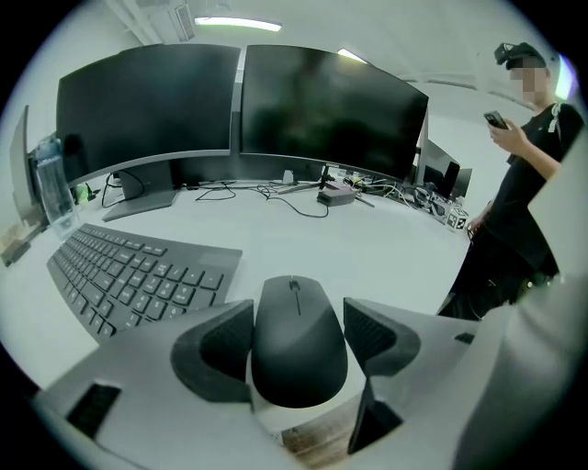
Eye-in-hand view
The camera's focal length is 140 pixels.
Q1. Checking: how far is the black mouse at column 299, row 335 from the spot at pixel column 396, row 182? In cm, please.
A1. Close to 61.3 cm.

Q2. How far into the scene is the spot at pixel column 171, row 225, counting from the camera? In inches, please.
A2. Looks like 8.1 in.

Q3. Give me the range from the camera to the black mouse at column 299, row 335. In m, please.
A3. Depth: 0.073 m.

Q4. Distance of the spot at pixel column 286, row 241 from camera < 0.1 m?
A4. no

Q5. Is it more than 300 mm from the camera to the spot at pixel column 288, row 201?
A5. yes

